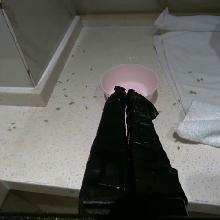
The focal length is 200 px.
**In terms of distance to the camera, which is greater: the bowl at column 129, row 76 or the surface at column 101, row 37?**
The surface at column 101, row 37, I'd say.

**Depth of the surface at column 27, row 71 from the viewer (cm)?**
It's 38.9 cm away.

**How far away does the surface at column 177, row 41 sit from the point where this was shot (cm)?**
About 58.0 cm from the camera.

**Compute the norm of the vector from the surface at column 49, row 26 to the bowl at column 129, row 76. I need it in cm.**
Approximately 22.4 cm.

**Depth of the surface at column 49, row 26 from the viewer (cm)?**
Approximately 47.7 cm.

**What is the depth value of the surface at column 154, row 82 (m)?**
Its depth is about 0.432 m.

